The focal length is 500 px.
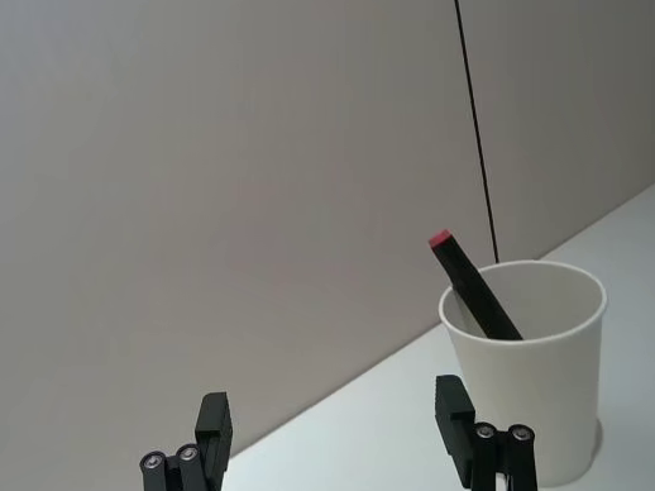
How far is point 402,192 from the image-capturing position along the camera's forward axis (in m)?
0.43

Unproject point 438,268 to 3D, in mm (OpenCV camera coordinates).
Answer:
(104, 22, 472)

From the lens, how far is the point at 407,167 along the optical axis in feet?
1.42

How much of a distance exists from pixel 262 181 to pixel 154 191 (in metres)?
0.08

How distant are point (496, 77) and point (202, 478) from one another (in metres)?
0.45

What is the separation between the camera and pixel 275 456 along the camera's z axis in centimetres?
37.7

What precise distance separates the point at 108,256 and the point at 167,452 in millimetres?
148

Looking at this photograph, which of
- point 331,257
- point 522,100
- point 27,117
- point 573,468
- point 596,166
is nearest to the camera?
point 27,117

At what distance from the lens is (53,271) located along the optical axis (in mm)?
295

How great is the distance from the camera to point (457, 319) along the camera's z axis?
30.4cm

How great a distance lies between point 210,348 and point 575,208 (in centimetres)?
44.6

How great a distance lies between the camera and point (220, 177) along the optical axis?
0.34 meters

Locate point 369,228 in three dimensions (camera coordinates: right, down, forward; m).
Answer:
(0.035, -0.014, 0.420)

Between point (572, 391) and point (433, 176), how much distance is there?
0.768 ft

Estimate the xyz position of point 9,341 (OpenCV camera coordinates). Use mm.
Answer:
(-188, 56, 287)

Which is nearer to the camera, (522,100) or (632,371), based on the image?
(632,371)

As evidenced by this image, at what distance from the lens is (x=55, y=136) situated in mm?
283

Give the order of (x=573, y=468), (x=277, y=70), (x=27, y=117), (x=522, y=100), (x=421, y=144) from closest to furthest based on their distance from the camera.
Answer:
(x=27, y=117)
(x=573, y=468)
(x=277, y=70)
(x=421, y=144)
(x=522, y=100)

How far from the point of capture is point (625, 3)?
562mm

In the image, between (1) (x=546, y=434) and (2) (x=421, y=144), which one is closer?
(1) (x=546, y=434)

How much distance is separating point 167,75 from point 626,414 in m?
0.37

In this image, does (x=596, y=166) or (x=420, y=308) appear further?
(x=596, y=166)

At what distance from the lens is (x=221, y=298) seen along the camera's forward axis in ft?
1.17
